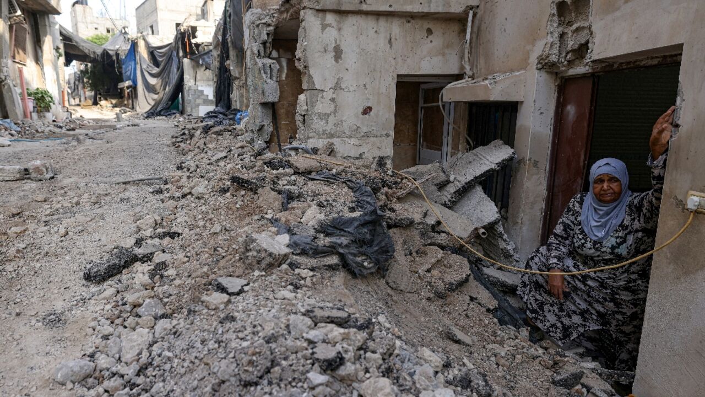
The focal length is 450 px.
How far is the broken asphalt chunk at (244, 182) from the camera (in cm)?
455.9
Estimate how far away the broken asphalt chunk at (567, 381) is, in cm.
319.7
